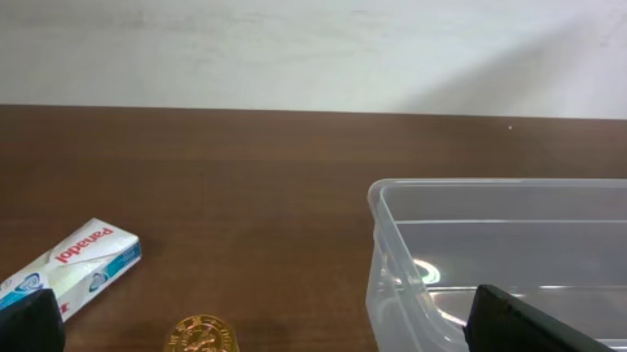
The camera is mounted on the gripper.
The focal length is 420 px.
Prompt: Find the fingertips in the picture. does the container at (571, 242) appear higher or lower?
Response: higher

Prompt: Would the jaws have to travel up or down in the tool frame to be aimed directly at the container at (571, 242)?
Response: down

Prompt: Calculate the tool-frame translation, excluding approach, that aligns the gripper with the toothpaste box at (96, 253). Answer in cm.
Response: left: 13.0 cm / down: 12.8 cm

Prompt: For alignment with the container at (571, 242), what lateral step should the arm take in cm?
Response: right: 22.7 cm

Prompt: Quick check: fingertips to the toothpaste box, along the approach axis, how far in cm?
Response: 18.1 cm

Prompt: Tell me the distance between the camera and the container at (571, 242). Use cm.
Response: 31.4 cm

